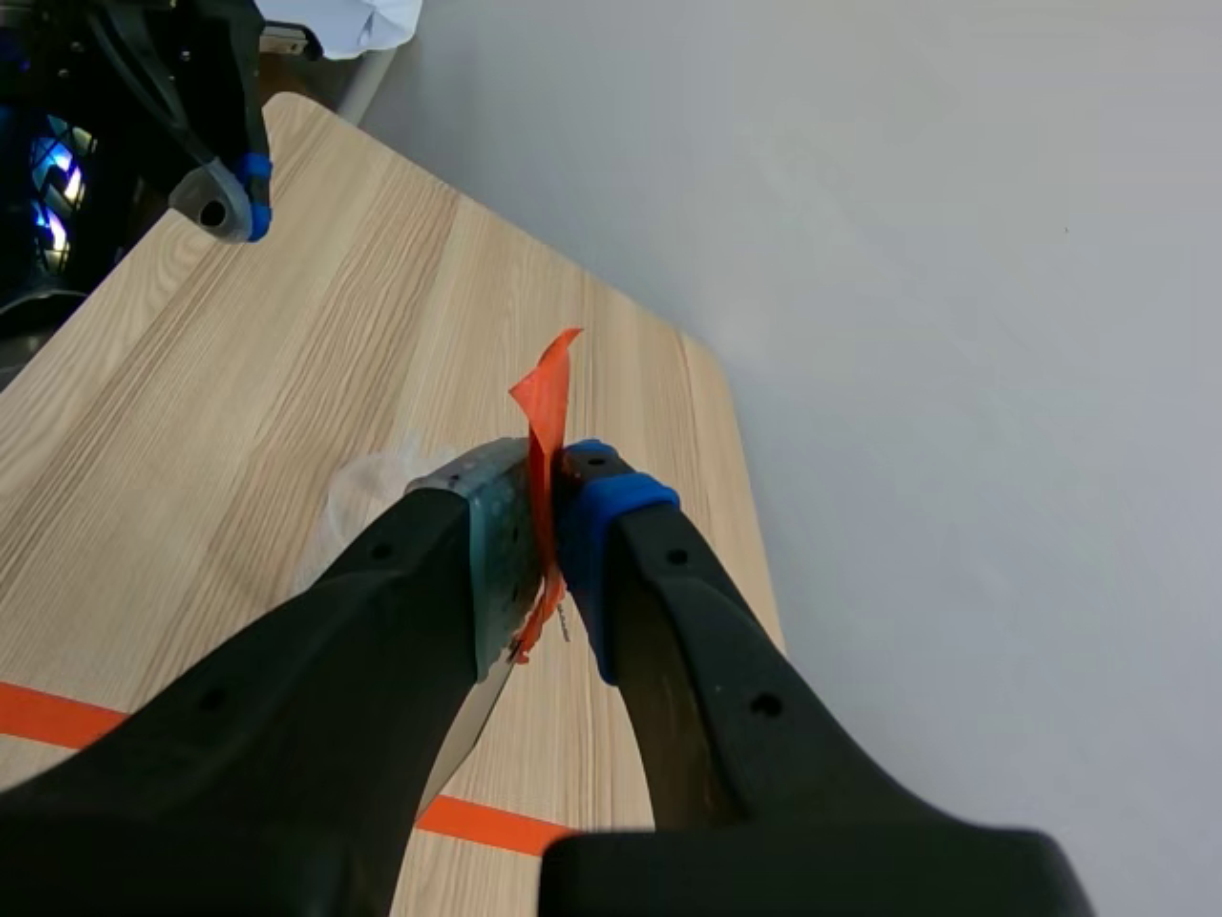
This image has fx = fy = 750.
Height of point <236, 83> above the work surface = 23.5 centimetres
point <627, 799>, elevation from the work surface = 0.0 centimetres
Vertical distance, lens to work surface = 39.0 centimetres
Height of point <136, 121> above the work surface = 22.0 centimetres
